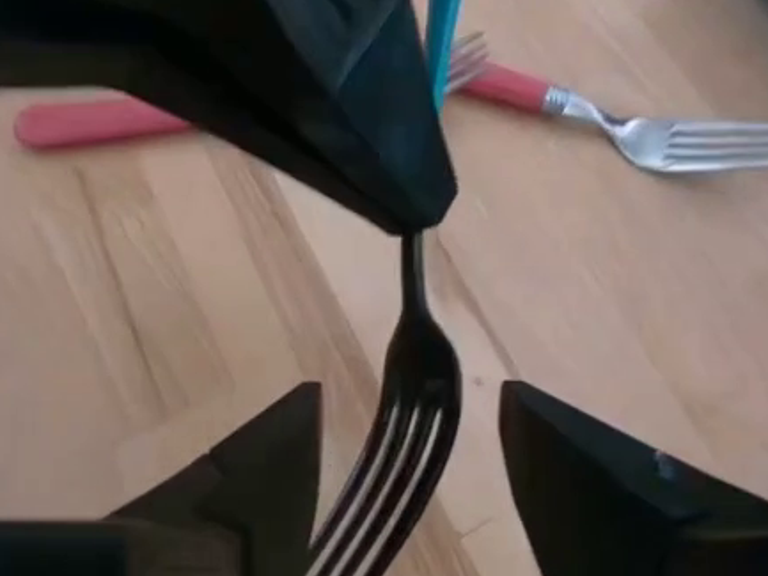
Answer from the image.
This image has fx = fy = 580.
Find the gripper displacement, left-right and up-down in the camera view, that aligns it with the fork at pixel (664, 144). 117 mm right, 34 mm up
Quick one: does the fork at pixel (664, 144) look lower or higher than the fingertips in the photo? higher
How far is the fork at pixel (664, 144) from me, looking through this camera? 237 mm
